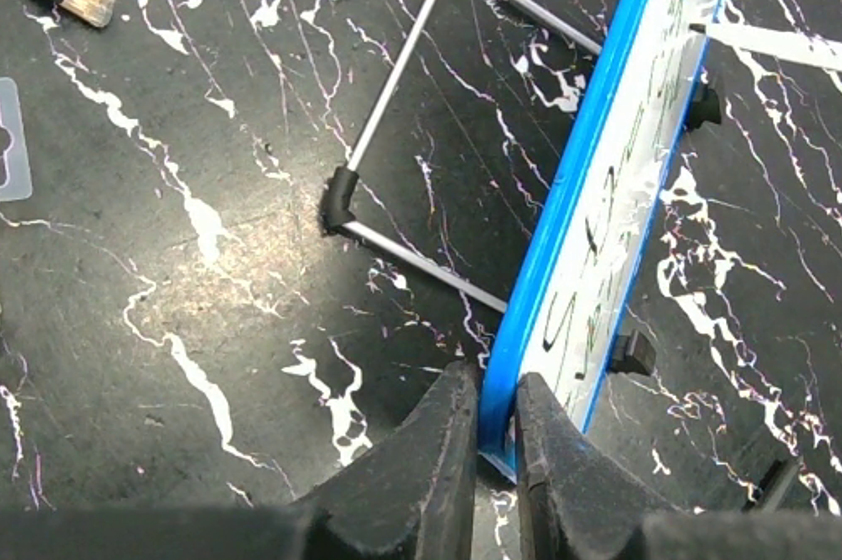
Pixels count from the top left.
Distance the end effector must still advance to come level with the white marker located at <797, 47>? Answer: Around 7 inches.
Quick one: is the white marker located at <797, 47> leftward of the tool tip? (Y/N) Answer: N.
